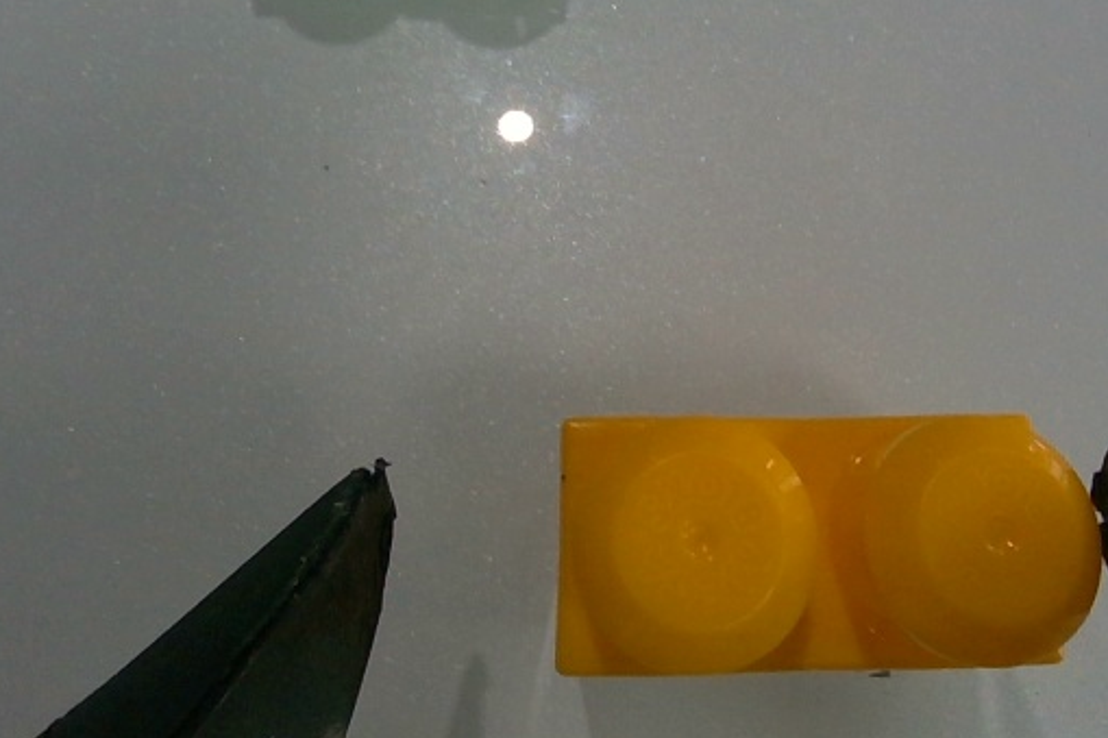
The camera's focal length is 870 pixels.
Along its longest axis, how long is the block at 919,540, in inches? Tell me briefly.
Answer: The physical length of the block at 919,540 comes to roughly 2.3 inches.
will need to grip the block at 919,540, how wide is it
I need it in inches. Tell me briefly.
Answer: To grasp the block at 919,540, the gripper must open about 1.1 inches.
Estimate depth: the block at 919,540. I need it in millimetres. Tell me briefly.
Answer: Along the camera's viewing axis, the block at 919,540 is 93 millimetres out.
